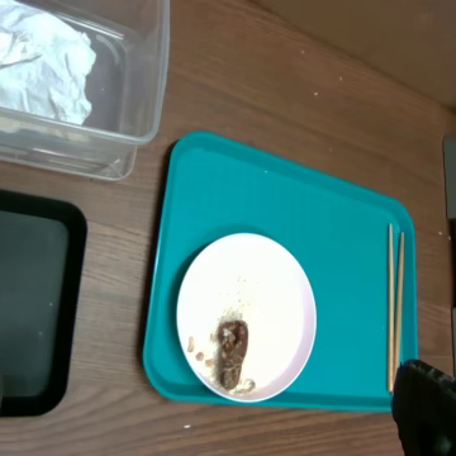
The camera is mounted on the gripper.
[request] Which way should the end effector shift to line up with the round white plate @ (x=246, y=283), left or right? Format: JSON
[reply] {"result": "right"}
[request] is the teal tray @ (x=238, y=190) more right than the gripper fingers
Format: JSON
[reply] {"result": true}
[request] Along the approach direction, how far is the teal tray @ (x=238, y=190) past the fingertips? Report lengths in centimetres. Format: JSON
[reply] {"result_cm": 41.1}
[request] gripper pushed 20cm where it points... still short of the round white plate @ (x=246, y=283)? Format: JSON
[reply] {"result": true}
